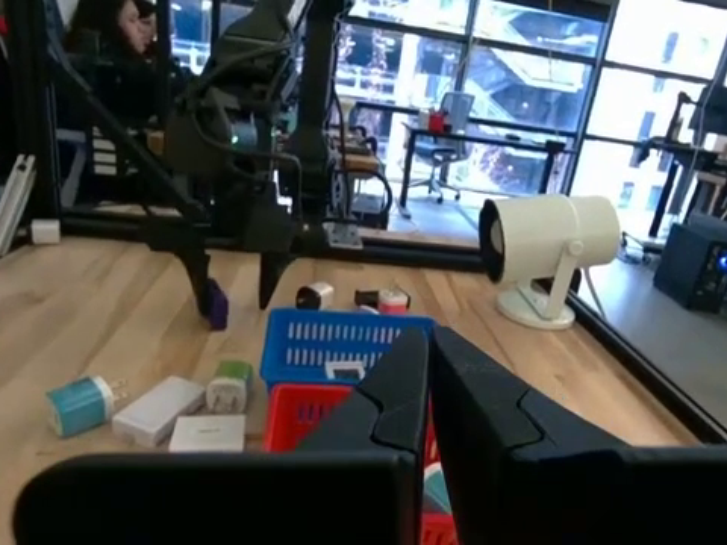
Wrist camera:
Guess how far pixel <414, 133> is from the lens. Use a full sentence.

The distance between the lens and pixel <414, 133> is 401.8 cm.

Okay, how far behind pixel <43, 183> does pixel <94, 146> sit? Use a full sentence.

How much farther pixel <94, 146> is than pixel <43, 183> from the camera: 105.3 cm.

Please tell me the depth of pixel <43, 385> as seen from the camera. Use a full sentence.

Pixel <43, 385> has a depth from the camera of 40.0 cm.

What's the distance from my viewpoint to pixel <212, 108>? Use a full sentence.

The scene depth at pixel <212, 108> is 40.5 cm.

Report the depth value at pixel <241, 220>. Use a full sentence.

The estimated depth of pixel <241, 220> from the camera is 46.9 cm.

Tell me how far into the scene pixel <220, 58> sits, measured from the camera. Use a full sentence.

In this image, the depth of pixel <220, 58> is roughly 45.9 cm.

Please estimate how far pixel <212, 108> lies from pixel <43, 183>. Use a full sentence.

The 3D distance between pixel <212, 108> and pixel <43, 183> comes to 40.3 cm.

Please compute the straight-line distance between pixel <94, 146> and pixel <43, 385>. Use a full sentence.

Measured in 3D, the distance from pixel <94, 146> to pixel <43, 385> is 157.1 cm.

